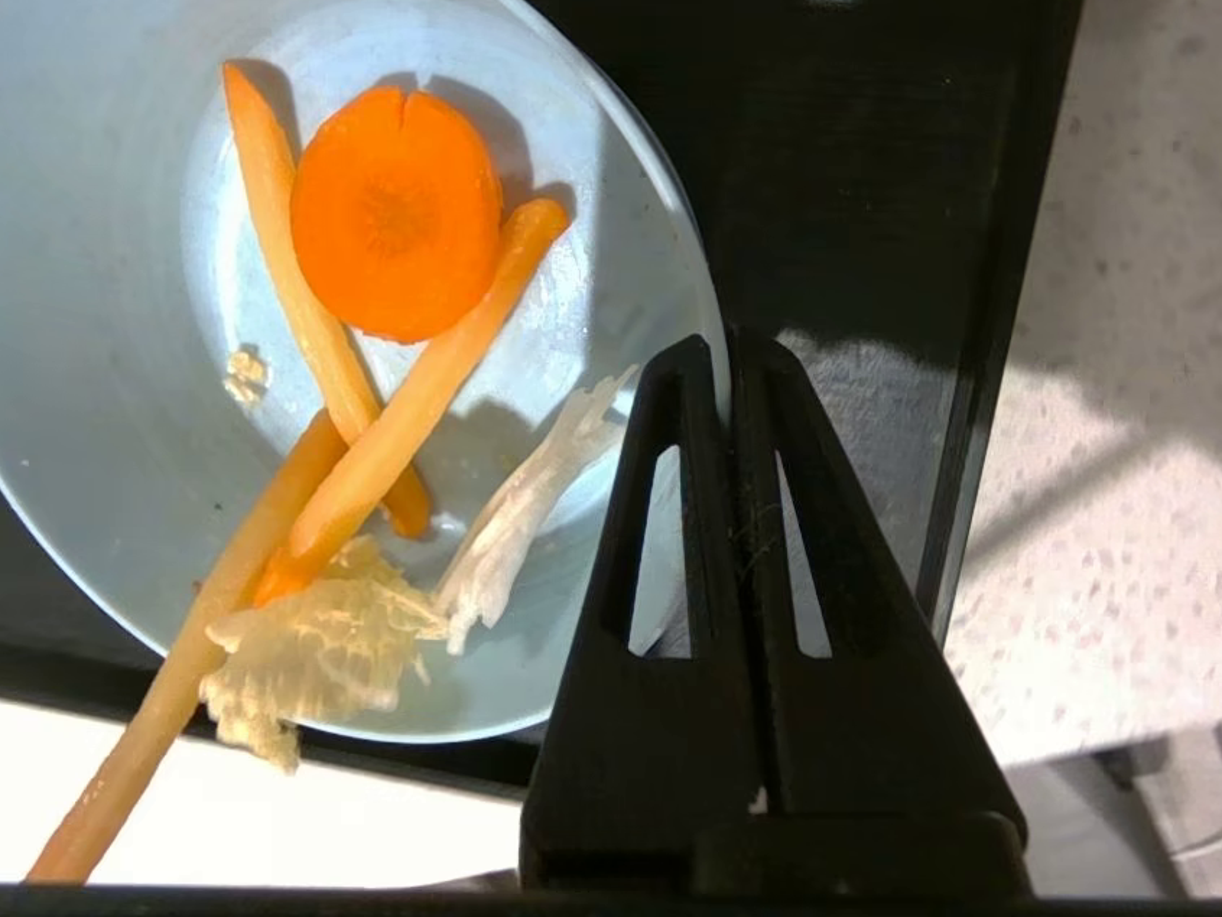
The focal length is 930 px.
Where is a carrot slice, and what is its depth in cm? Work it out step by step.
Pixel: (395, 213)
Opposite edges: (363, 331), (431, 95)
Span in pixels = sqrt((431 - 363)**2 + (331 - 95)**2) = 246 px
True span ~ 3.9 cm
Distance from the camera = focal length * true span / span in pixels = 930 * 3.9 / 246 = 14.7 cm
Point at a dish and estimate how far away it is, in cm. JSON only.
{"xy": [80, 312], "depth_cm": 15.9}
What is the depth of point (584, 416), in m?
0.16
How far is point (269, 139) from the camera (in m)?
0.15
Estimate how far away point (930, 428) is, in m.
0.17
